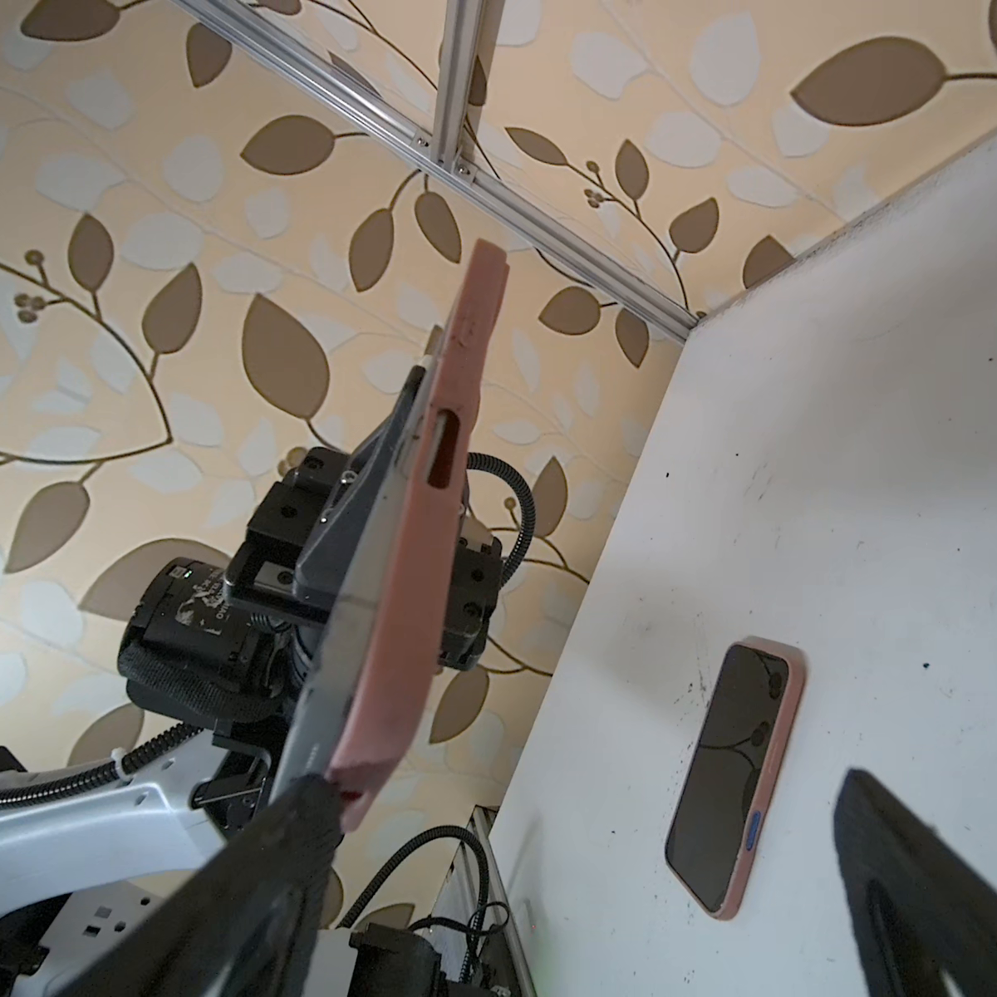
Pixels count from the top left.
Tool tip moves 20in along its heading. Still short of the phone case @ (765, 645) afterwards? No.
If you want to line up with the phone case @ (765, 645), is it a left or a right move? right
